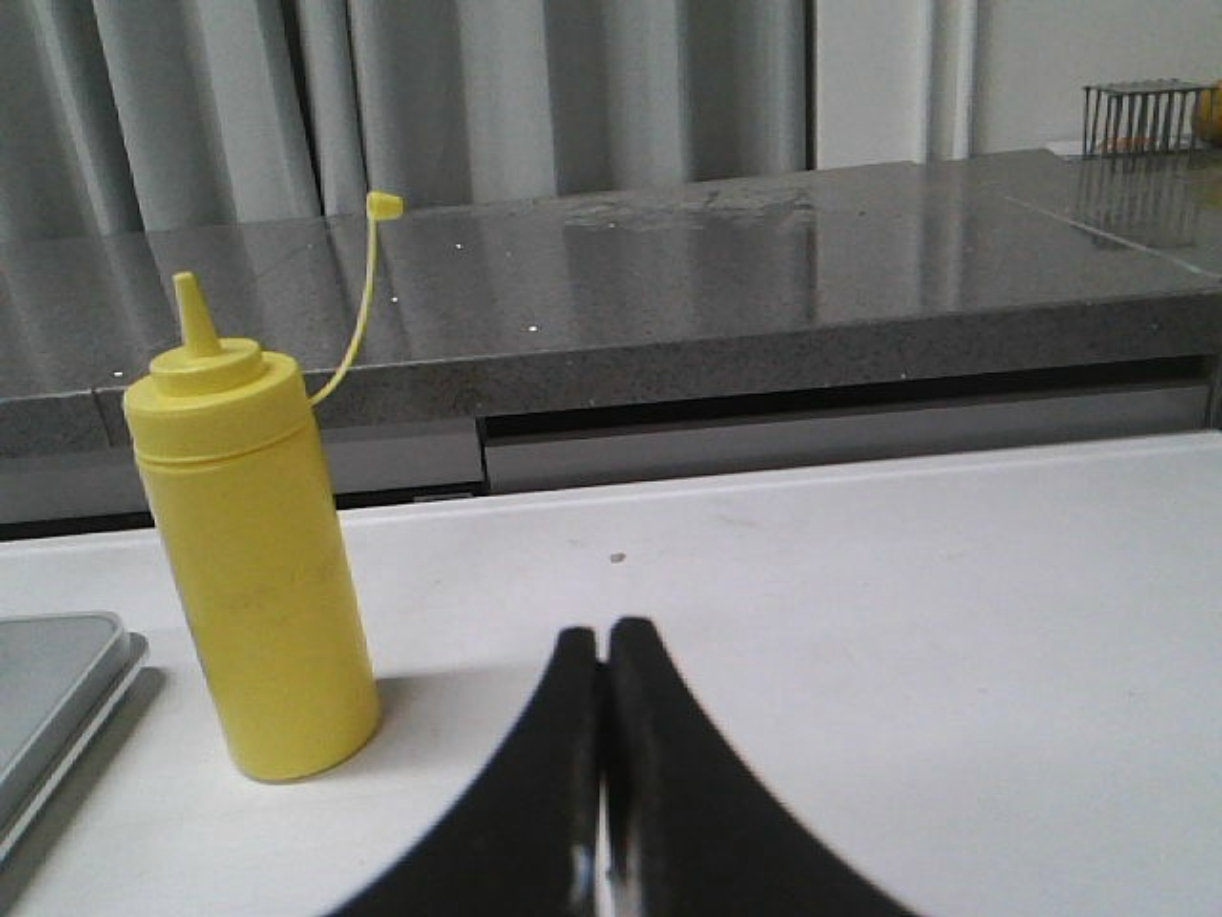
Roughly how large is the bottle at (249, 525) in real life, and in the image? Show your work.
True size ≈ 20.3 cm
Edge pixels: (178, 274), (320, 770)
Size in the image = √((320 − 178)² + (770 − 274)²) = 516 px
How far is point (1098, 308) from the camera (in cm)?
55.6
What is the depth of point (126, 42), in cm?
107.0
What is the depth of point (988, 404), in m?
0.599
